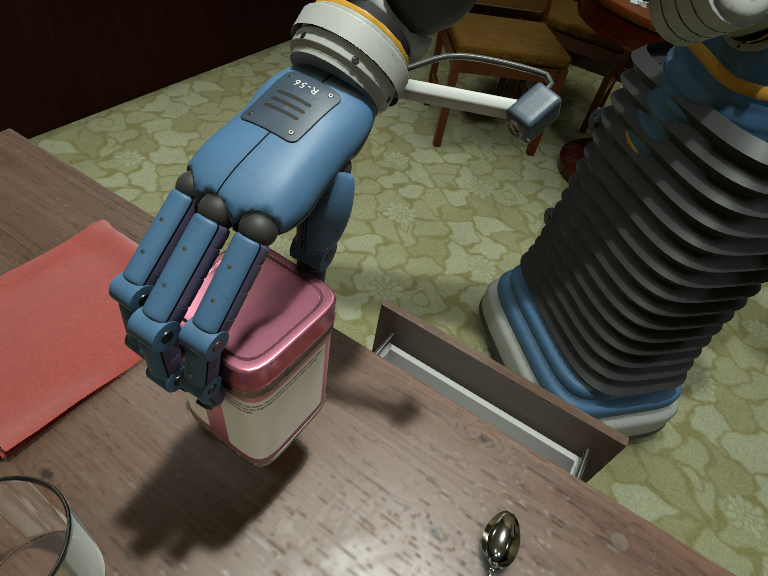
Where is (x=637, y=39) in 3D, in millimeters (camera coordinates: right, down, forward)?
(853, -836, 1663)

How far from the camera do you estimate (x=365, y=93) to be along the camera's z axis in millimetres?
250

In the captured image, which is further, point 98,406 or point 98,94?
point 98,94

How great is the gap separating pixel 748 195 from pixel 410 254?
43.67 inches

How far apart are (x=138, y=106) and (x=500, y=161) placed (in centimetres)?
167.1

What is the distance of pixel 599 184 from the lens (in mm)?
1102

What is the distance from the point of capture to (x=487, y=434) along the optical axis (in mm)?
455

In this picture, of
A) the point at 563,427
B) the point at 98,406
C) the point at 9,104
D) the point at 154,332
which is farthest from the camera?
the point at 9,104

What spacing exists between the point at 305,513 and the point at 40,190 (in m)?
0.503

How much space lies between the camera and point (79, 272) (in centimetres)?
51.2

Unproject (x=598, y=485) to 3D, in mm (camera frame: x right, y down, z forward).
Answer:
(560, 516, 1292)

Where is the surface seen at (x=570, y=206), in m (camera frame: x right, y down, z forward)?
(0.453, -0.198, 1.202)

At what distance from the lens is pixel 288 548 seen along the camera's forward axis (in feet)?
1.207

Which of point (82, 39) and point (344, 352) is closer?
point (344, 352)

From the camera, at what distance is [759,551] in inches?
48.50

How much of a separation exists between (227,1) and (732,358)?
2663mm

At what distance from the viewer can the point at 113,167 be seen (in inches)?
75.00

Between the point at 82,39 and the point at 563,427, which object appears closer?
the point at 563,427

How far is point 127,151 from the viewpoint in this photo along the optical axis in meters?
1.986

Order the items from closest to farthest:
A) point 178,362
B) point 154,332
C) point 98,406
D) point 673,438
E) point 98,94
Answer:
1. point 154,332
2. point 178,362
3. point 98,406
4. point 673,438
5. point 98,94

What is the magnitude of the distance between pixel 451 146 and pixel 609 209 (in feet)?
4.609

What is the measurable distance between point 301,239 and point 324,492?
22.9 centimetres

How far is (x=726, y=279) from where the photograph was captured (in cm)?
95.7
